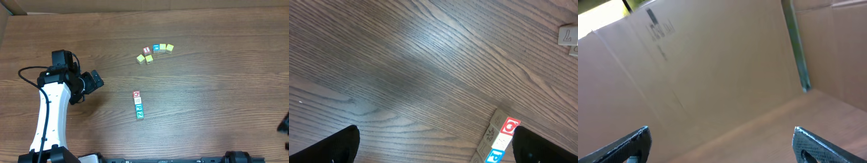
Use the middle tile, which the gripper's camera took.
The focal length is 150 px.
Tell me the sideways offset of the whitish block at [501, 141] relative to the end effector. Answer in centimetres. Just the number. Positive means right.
11.4
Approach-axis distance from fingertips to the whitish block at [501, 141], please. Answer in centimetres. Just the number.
10.5
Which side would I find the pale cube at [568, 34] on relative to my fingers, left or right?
right
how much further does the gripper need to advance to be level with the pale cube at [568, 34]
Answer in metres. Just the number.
0.168
